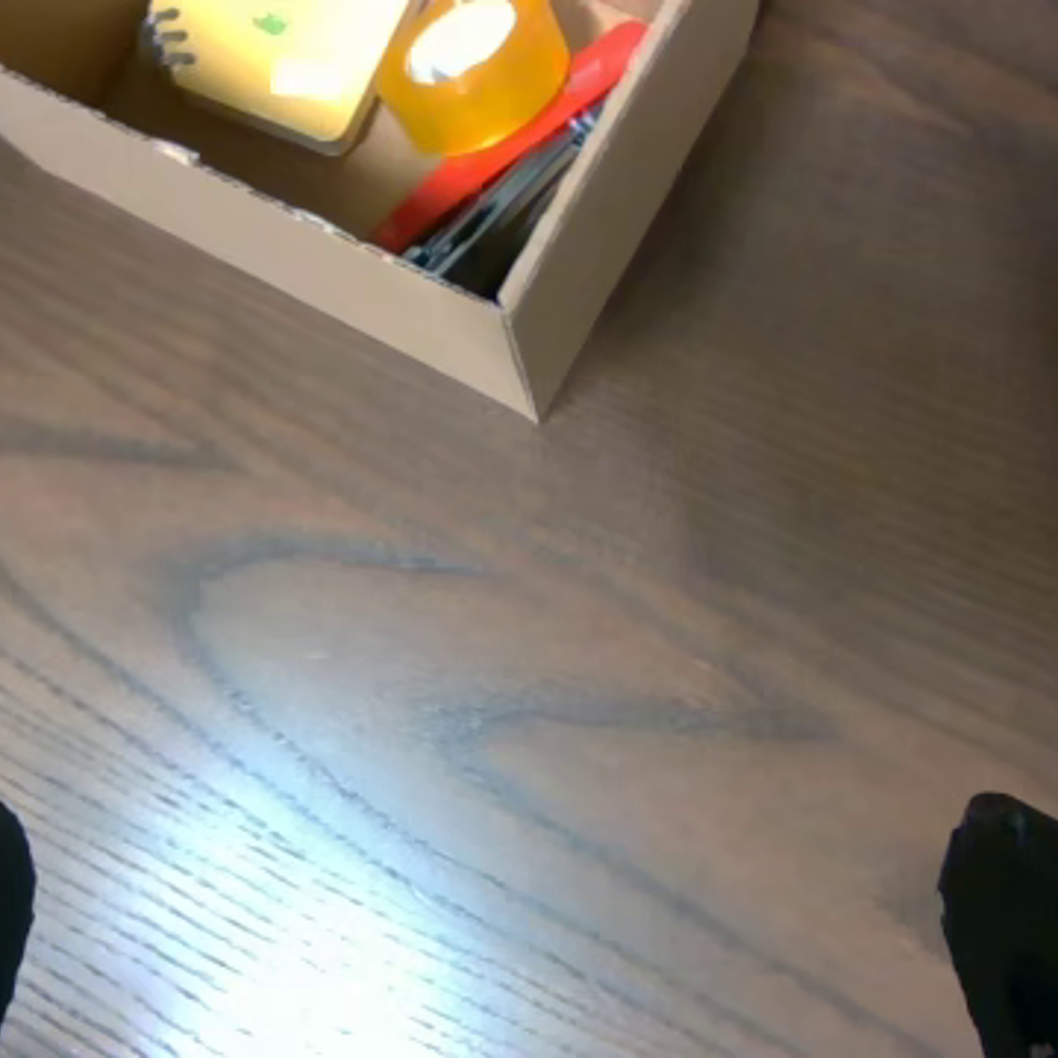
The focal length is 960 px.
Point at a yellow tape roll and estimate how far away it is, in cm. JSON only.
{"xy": [471, 74], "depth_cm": 26.1}
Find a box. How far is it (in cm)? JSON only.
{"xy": [80, 72], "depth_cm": 31.2}
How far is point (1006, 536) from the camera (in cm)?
26.8
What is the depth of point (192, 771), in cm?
29.1
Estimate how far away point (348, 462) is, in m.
0.295
